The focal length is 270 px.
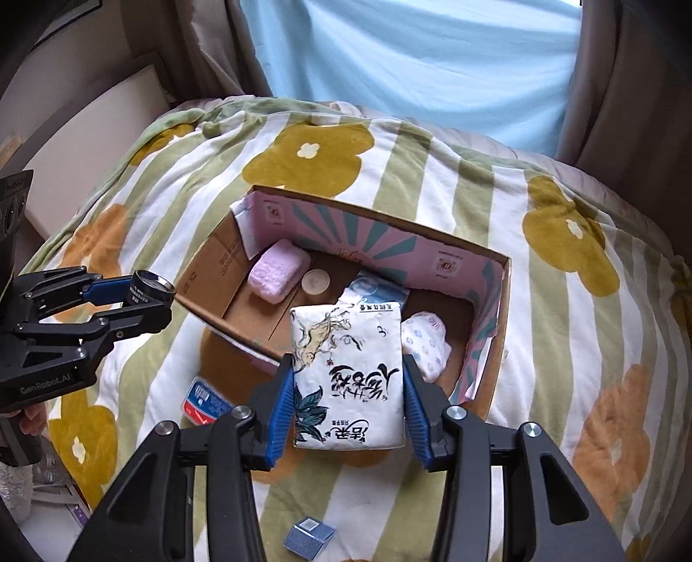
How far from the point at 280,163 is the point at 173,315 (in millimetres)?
351

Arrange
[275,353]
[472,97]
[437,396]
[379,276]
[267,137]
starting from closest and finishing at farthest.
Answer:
[437,396]
[275,353]
[379,276]
[267,137]
[472,97]

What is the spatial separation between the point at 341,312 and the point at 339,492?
239 millimetres

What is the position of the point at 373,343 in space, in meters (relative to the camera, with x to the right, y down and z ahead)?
(0.011, 0.019, 0.105)

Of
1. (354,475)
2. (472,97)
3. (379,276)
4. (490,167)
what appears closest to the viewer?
(354,475)

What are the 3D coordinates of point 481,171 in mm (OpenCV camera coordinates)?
(274, -250, 445)

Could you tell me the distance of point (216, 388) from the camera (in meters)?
0.289

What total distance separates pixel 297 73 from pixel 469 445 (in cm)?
110.7

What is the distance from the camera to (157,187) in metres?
0.412

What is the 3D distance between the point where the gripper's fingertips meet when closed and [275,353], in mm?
94

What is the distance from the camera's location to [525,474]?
0.158 feet

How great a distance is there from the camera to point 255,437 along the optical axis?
2.79 inches

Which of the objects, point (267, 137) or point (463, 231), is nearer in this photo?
point (463, 231)

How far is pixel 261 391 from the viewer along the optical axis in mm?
90

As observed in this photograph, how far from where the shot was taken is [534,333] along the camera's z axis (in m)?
0.291

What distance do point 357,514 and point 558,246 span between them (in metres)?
0.495

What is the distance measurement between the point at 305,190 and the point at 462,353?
36.4cm

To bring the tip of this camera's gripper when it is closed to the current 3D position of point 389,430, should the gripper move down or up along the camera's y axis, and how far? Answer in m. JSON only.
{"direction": "down", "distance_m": 0.019}

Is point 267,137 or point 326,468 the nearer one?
point 326,468

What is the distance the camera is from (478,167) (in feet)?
1.472

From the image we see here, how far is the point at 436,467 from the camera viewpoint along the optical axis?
64mm

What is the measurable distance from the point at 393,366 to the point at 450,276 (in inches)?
8.41

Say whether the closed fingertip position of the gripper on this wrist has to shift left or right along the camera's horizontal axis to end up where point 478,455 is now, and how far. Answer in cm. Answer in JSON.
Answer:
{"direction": "right", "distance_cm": 3.5}

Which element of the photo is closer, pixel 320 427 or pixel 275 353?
pixel 320 427

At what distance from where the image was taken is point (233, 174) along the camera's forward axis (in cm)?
46.8

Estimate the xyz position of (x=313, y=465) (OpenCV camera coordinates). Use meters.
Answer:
(-0.036, 0.186, 0.247)

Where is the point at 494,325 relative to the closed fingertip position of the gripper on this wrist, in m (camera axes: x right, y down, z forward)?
(0.131, -0.010, 0.079)
